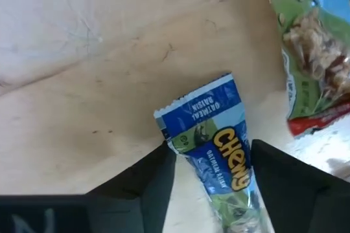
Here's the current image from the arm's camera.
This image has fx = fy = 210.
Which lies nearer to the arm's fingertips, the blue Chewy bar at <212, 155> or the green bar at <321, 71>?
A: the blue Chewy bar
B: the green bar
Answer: A: the blue Chewy bar
